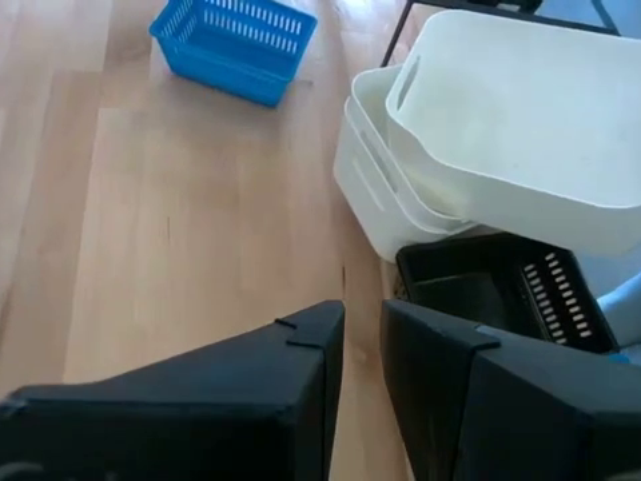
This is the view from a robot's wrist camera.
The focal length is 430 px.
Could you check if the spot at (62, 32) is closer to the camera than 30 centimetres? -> no
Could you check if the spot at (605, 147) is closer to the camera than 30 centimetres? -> no
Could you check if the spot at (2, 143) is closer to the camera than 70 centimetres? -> yes
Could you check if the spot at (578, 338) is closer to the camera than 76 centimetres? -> yes
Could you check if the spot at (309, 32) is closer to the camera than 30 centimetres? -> no
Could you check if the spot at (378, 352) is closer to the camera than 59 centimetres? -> yes
